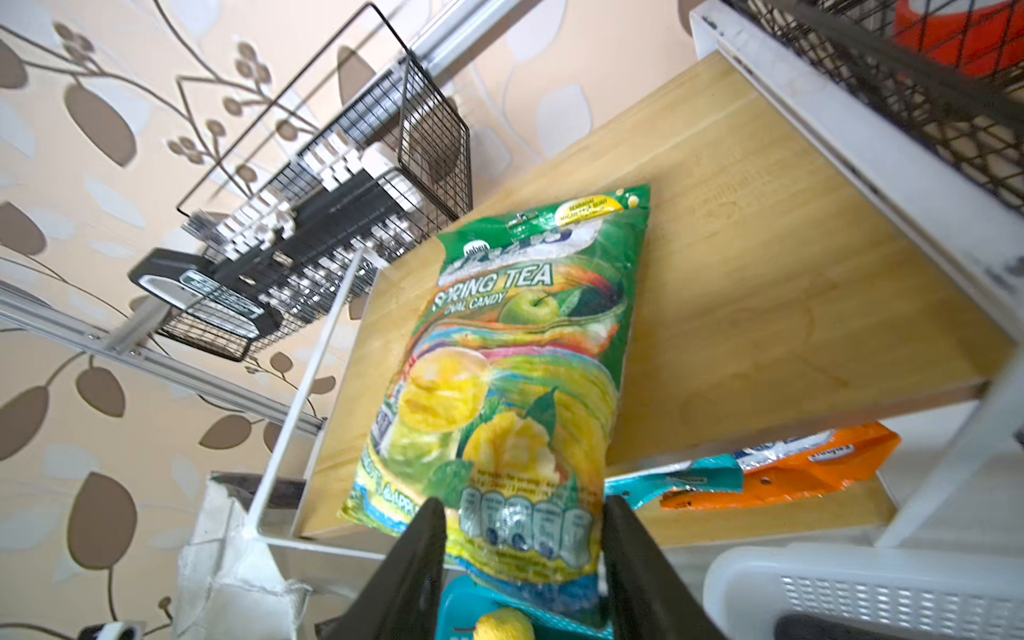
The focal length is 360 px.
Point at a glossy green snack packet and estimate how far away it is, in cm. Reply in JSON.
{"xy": [496, 418], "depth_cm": 11.0}
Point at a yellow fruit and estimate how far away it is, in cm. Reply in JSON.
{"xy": [446, 385], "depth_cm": 13.0}
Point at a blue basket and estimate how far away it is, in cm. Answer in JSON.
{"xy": [471, 601], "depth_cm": 37.6}
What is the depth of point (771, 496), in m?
0.216
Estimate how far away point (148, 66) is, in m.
0.368
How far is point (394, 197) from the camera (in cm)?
28.7
